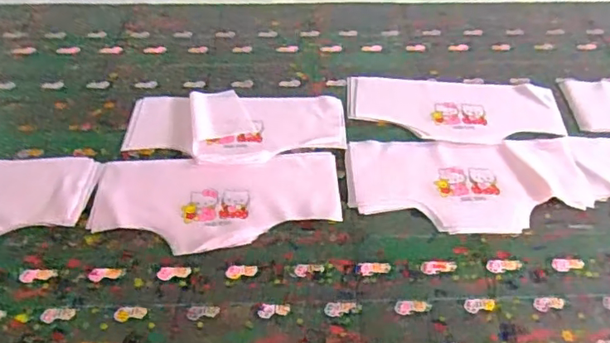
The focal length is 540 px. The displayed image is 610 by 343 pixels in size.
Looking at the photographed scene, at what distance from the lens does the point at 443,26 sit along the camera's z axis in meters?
1.03

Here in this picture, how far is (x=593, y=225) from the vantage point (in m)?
0.68

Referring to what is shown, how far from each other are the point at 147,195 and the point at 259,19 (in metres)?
0.50

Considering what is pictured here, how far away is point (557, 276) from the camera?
0.62 m

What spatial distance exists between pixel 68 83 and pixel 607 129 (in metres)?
0.86

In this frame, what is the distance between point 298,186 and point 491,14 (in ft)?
2.01

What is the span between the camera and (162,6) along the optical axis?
3.583 feet

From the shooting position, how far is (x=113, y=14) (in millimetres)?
1076

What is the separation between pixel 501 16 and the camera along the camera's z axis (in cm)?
105.5

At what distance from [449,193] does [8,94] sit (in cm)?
72.4

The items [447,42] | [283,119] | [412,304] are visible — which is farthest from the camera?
[447,42]

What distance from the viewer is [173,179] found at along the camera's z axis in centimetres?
72.5

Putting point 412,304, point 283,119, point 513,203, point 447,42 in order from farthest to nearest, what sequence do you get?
1. point 447,42
2. point 283,119
3. point 513,203
4. point 412,304

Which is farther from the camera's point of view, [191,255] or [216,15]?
[216,15]

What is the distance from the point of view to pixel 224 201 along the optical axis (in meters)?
0.69

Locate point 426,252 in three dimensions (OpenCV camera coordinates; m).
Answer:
(0.145, 0.096, 0.640)

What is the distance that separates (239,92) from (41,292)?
424mm

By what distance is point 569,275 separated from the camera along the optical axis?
0.62 meters

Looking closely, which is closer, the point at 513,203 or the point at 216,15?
the point at 513,203

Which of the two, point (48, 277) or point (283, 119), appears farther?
point (283, 119)

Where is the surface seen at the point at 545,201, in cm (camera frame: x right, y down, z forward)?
(31.1, 3.9, 69.4)

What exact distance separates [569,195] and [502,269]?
0.16 metres

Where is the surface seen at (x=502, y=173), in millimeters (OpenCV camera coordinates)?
(267, 3, 724)
